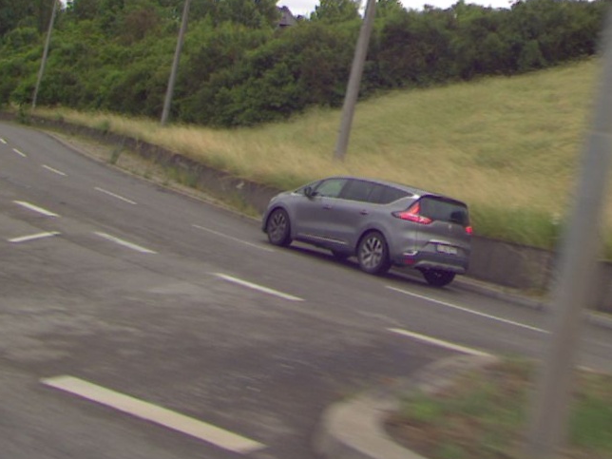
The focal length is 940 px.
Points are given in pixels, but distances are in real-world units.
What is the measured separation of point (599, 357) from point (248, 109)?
3835 cm

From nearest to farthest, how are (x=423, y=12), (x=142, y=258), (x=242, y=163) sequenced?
(x=142, y=258)
(x=242, y=163)
(x=423, y=12)

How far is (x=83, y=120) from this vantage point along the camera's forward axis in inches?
2539

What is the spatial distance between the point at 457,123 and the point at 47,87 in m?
52.6

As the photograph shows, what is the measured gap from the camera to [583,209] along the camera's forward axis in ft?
15.6

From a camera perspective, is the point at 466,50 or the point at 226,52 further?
the point at 226,52

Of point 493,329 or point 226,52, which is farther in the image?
point 226,52

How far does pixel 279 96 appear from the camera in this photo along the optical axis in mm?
45543

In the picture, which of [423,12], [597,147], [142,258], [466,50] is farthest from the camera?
[423,12]

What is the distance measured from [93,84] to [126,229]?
59238 mm

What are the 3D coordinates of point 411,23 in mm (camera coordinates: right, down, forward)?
(5093, -9587, 44488)

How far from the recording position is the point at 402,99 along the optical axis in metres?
40.4

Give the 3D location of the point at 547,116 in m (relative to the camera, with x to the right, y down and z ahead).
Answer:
(7.81, -3.51, 29.66)

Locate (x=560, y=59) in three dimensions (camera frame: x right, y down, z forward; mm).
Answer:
(11666, -7487, 41870)

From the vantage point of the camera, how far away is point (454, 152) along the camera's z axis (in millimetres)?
27472

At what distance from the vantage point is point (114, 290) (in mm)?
9214

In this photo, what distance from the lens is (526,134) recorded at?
29.4 metres

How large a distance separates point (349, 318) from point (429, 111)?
25557 millimetres

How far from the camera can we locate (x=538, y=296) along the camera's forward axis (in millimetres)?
17125

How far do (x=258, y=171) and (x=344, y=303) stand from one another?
1582 cm

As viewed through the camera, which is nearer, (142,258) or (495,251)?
(142,258)

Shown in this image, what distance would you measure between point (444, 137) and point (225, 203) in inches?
297

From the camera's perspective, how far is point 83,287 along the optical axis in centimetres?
916
